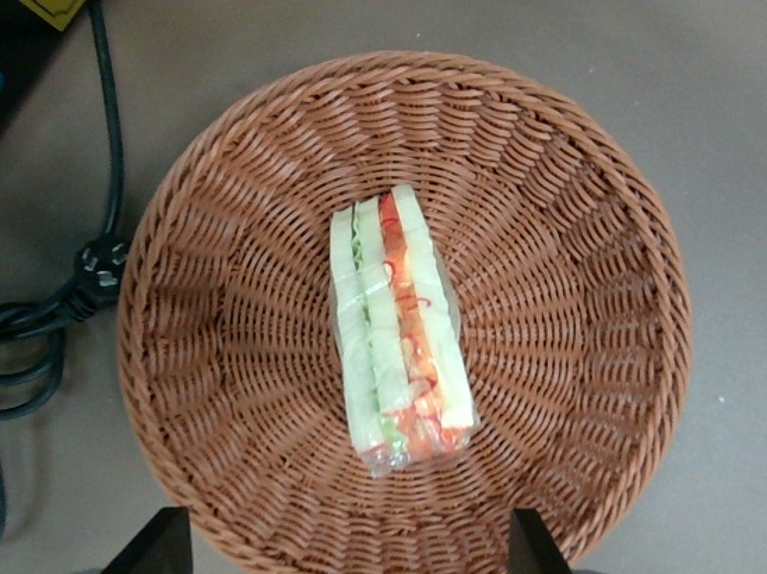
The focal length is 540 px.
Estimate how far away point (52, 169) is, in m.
0.323
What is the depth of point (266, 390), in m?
0.320
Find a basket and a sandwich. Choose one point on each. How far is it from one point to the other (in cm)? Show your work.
Basket: at (224, 323), depth: about 32.1 cm
Sandwich: at (397, 328), depth: about 22.9 cm
Difference in the image plane: about 10.3 cm
Depth difference = 32.1 - 22.9 = 9.2 cm
Total distance = sqrt(difference in the image plane^2 + depth difference^2) = sqrt(10.3^2 + 9.2^2) = 13.8 cm
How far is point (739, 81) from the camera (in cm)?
31.5
